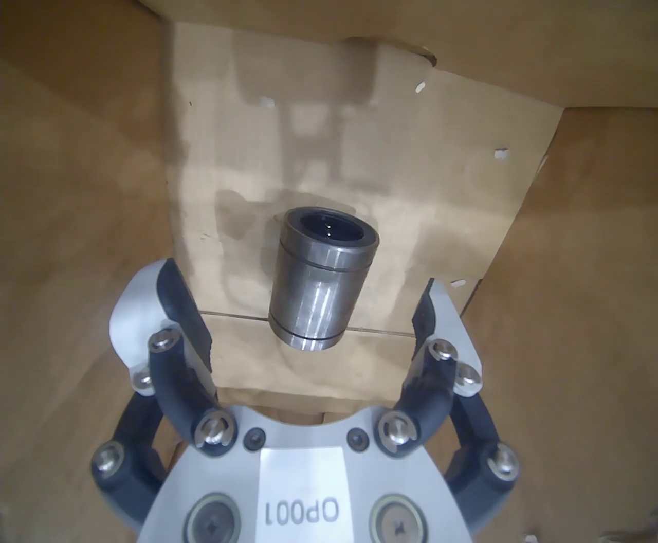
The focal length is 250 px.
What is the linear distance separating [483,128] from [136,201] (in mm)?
187

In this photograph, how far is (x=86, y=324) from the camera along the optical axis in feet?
0.314

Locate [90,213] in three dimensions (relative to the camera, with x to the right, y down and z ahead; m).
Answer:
(-0.086, -0.021, 0.091)

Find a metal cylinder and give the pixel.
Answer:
(322,278)

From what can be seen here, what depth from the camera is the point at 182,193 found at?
0.146 m

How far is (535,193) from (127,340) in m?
0.220

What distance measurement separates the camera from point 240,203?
0.493 feet

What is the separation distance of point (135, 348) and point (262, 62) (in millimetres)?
139

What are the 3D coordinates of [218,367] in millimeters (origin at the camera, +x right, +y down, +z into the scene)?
(-88, 93, 227)

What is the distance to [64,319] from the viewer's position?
84 mm

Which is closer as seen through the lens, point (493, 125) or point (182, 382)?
point (182, 382)

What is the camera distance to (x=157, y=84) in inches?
4.57

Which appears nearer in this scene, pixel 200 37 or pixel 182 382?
pixel 182 382

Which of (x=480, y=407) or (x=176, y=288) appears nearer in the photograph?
(x=480, y=407)

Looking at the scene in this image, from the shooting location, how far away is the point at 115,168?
100 mm

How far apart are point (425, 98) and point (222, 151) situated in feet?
0.369

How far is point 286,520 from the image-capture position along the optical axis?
4.7cm

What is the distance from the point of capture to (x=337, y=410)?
25.2 cm
